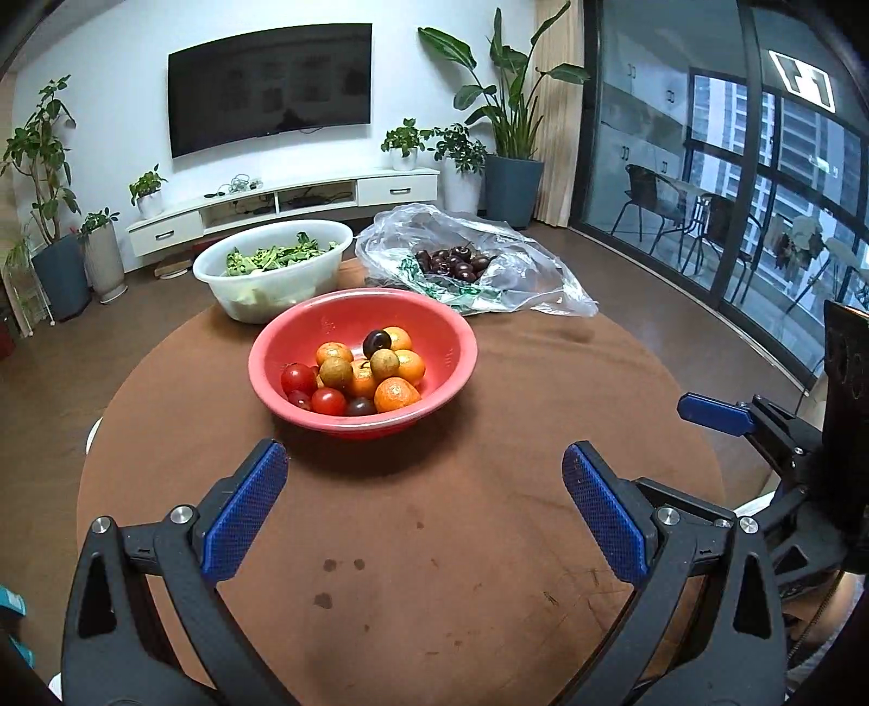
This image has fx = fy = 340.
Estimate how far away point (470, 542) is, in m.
0.201
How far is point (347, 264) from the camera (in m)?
0.562
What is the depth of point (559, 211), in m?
2.420
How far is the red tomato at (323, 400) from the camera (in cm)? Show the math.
Actual span: about 3.0 cm
Edge pixels: (311, 398), (346, 404)
Apparent span = sqrt((346 - 311)^2 + (404 - 398)^2) = 36 px
Depth = focal length * actual span / apparent span = 340 * 3.0 / 36 = 28.3 cm
